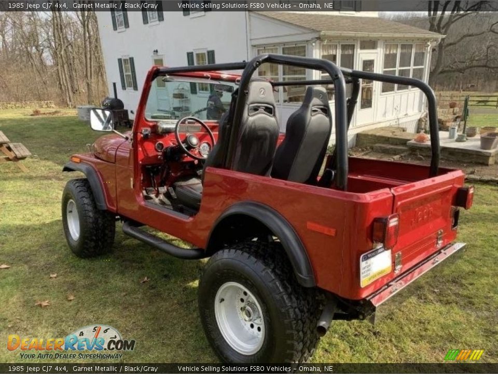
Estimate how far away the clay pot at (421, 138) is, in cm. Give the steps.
Endpoints: (414, 139), (429, 139)
Real size ≈ 35.5 cm
Apparent size = 429 − 414 = 15 px
Focal length ≈ 370 px
Depth = focal length × real size / apparent size = 370 × 35.5 / 15 = 875.7 cm
